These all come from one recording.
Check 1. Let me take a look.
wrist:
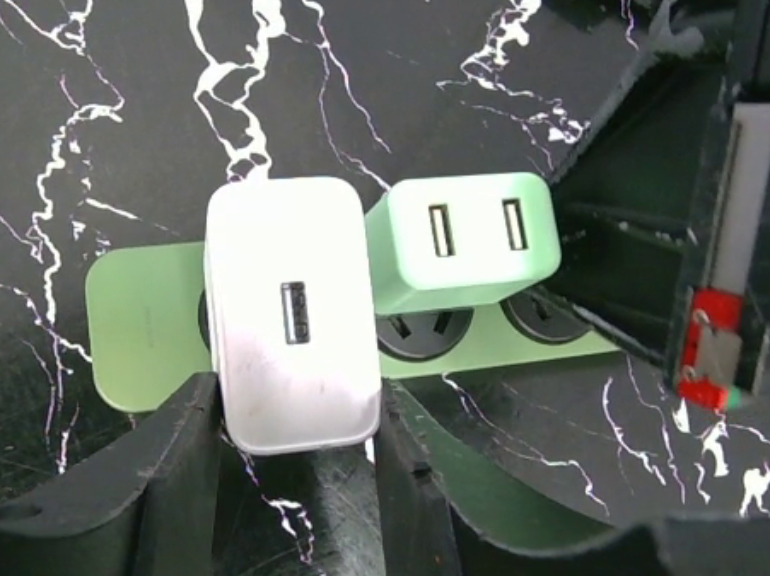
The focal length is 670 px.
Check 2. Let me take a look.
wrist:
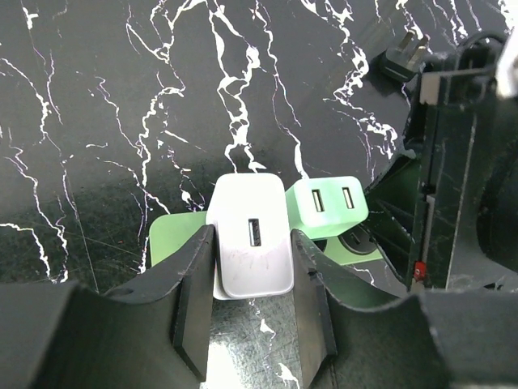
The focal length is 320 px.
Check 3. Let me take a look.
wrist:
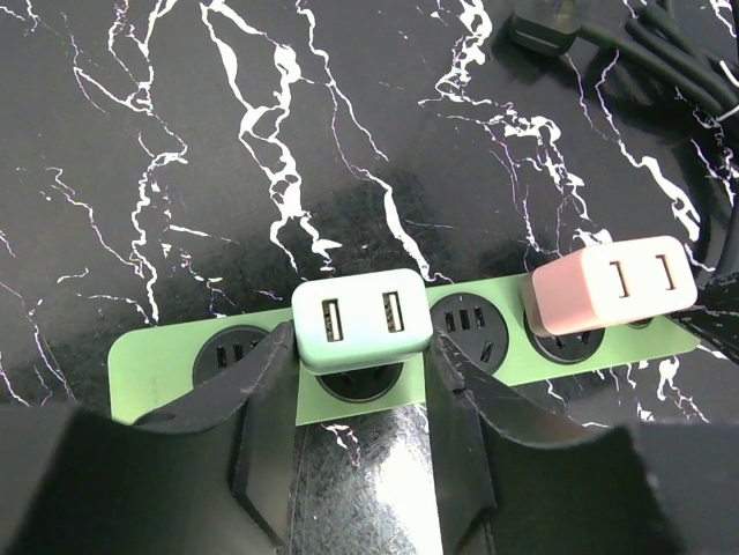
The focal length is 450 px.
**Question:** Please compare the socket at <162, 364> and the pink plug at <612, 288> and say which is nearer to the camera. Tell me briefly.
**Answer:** Going with the pink plug.

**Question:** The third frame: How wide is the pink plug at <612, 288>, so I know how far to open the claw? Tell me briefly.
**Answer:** About 1.1 inches.

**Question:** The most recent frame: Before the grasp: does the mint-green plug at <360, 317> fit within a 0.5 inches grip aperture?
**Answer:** no

